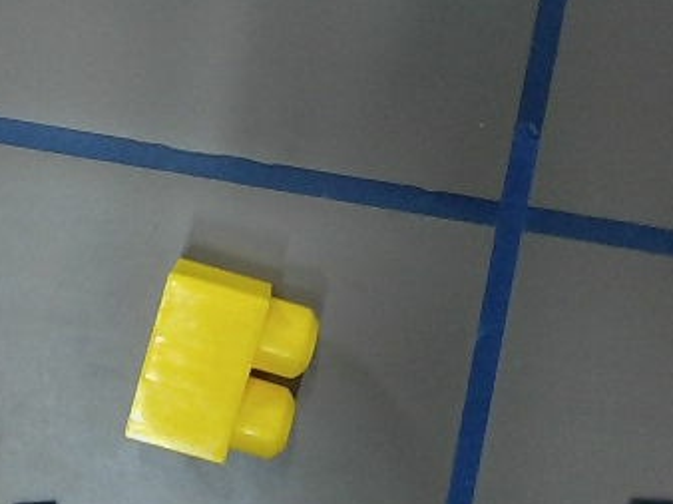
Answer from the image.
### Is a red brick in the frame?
nope

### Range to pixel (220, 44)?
The camera is 339 mm from pixel (220, 44).

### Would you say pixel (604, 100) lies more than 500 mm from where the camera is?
nope

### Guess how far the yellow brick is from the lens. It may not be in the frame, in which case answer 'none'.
I'd estimate 328 mm.

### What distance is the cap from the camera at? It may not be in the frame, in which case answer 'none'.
none

